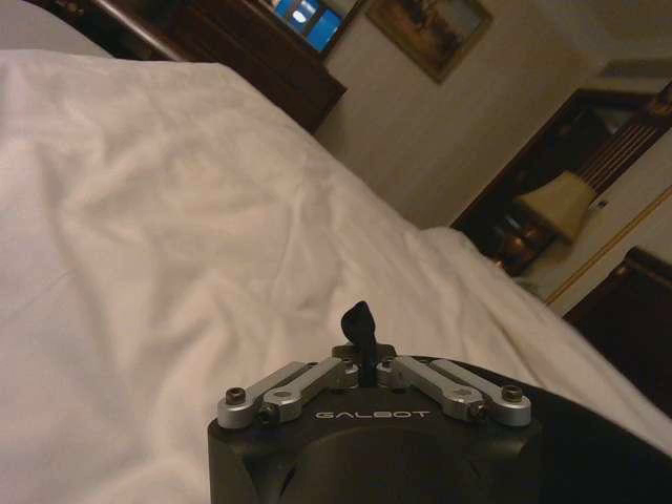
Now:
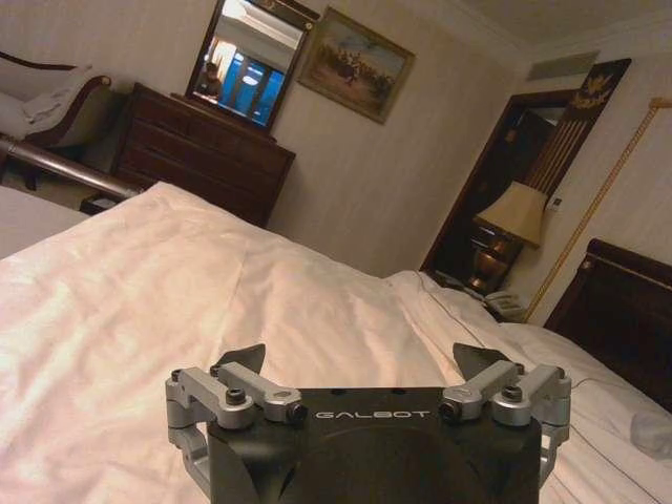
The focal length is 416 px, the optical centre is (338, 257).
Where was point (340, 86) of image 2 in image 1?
[408, 31]
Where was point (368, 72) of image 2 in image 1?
[439, 24]
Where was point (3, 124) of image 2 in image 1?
out of view
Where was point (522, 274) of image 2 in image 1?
[545, 268]
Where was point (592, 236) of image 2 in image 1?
[633, 245]
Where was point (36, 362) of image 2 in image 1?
[120, 143]
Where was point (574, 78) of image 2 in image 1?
[656, 81]
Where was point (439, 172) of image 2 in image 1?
[481, 150]
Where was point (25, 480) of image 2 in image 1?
[124, 243]
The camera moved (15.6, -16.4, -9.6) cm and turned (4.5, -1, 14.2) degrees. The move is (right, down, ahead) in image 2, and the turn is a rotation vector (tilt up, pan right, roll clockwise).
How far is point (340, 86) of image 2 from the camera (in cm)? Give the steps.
Match in image 1: (408, 31)
Lens distortion: small
With the camera's turn undone = (408, 31) rotated by (-4.5, 1, -14.2) degrees = (361, 60)
Disparity in y = 60 − 86 = -26 px
Pixels from centre = 60 − 257 = -197 px
Depth = (focal length × move down − pixels from centre × move ahead) / disparity = (416 × (-16.4) − (-197) × (-9.6)) / (-26) = (-6822.4 − 1891.2) / (-26) = -8713.6 / (-26) = 335.1 cm
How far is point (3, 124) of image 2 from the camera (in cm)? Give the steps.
Match in image 1: out of view, so can't triangulate
Depth by eye ≈ 240.8 cm
